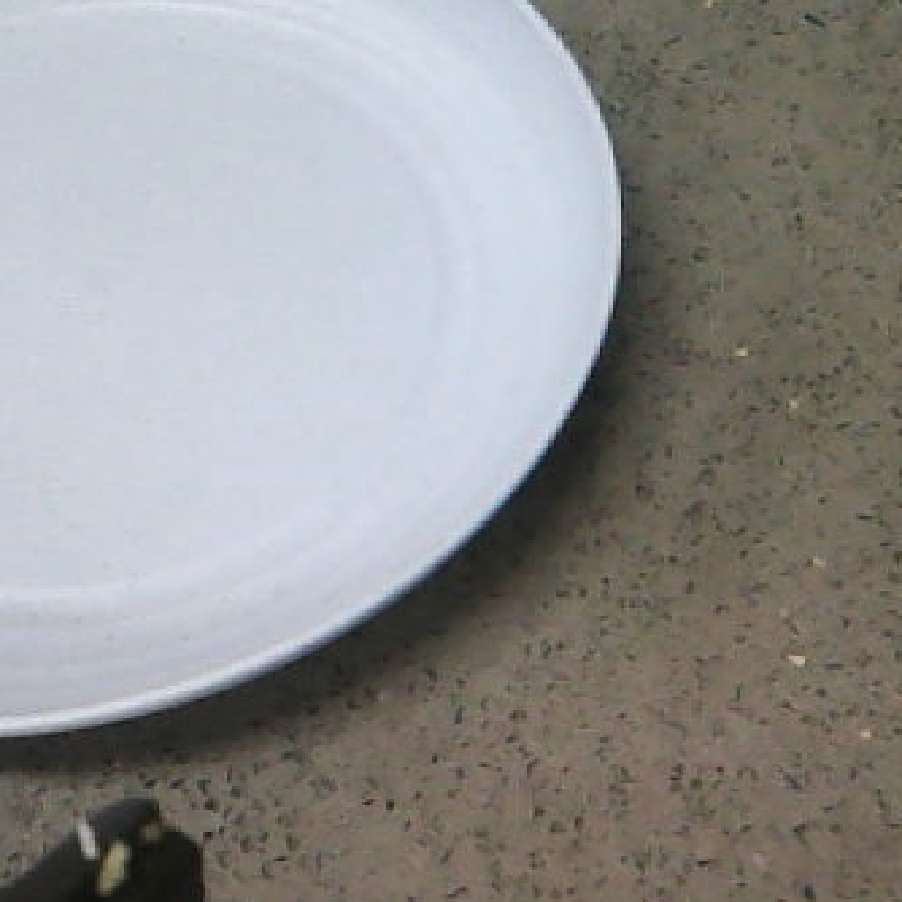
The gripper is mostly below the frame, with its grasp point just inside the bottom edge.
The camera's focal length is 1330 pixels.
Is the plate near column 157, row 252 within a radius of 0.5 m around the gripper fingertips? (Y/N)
Y

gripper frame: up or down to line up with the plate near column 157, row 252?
up

